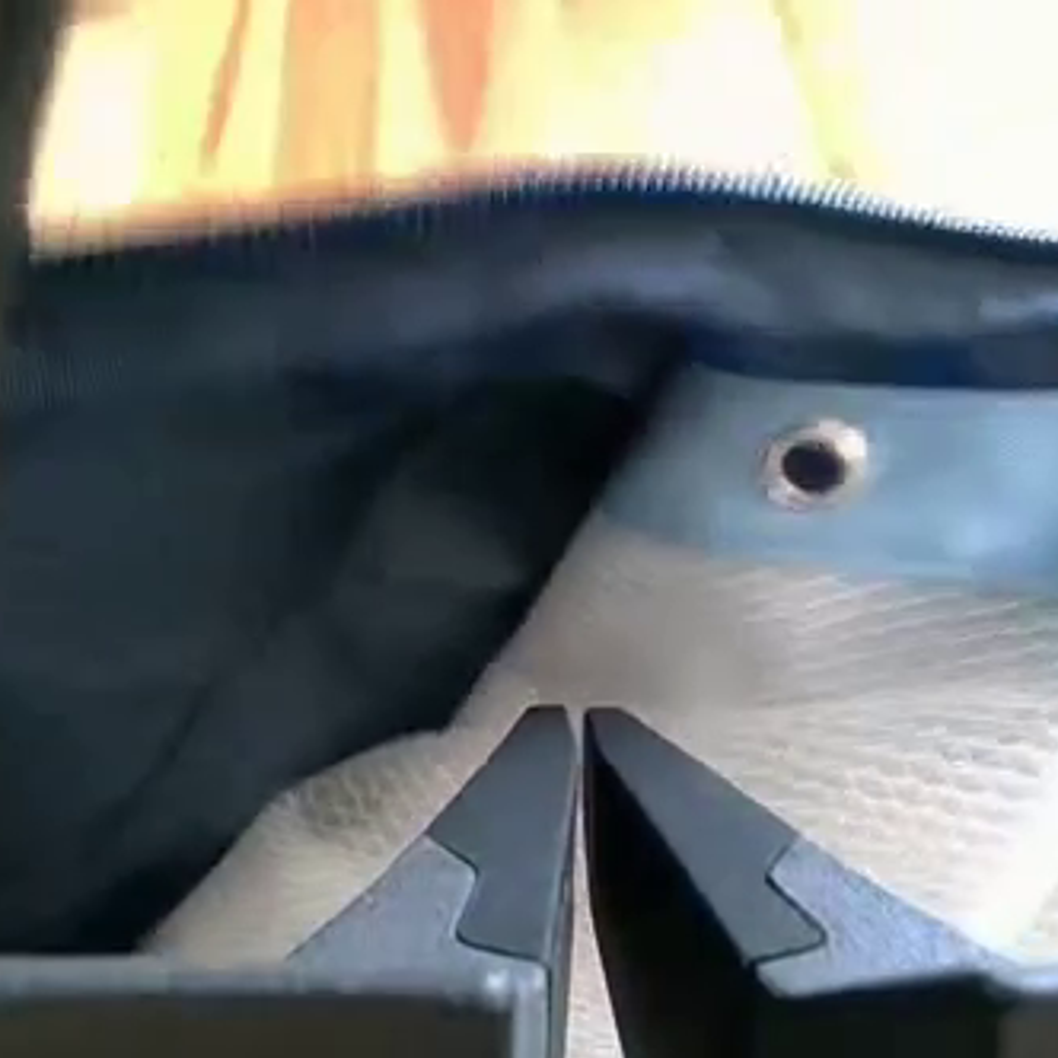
I'm wondering whether the metal eyelet is less wide than 1.1 inches. Answer yes or no.
Answer: Yes
Need depth of the metal eyelet from the camera. Use inches. Digits only.
Answer: 5.0
